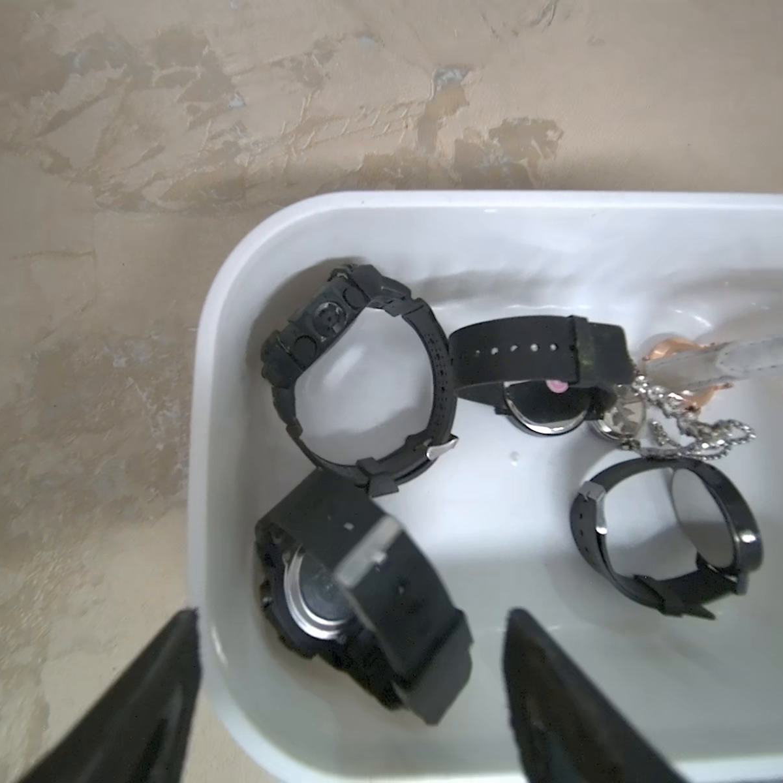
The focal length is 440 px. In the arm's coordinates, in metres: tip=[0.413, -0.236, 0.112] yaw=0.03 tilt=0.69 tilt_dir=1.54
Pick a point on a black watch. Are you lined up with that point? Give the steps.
Black watch: at (357, 588)
Spot straight below the gripper: (350, 606)
Error right in the image ~ 0.001 m
Error up in the image ~ 0.004 m
Image right, in the arm's axes = (cos(yaw), sin(yaw)) = (cos(0.03), sin(0.03)) = (1.000, 0.030)
Image up, in the arm's axes = (-sin(yaw), cos(yaw)) = (-0.030, 1.000)
Move = error right * image right + error up * image up = 0.001 * (1.000, 0.030) + 0.004 * (-0.030, 1.000) = (0.001, 0.004) m
Goal = tip + move = (0.413, -0.236) + (0.001, 0.004) = (0.414, -0.232) m
Distance to move = sqrt(0.001**2 + 0.004**2) = 0.004 m
Lined up (within 0.02 m)? 0.004 < 0.02, so yes
